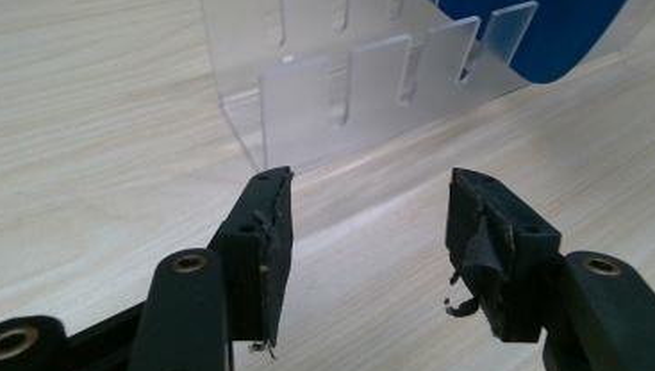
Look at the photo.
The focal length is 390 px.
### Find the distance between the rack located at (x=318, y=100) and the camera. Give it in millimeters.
I'd say 159 millimeters.

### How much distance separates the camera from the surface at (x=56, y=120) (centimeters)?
The surface at (x=56, y=120) sits about 20.6 centimeters away.

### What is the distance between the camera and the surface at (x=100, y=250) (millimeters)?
It's about 167 millimeters away.

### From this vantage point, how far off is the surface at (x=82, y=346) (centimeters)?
Depth: 6.3 centimeters.

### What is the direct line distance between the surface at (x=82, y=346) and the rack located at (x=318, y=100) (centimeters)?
I get 11.9 centimeters.

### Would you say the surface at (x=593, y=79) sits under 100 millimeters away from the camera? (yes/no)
No

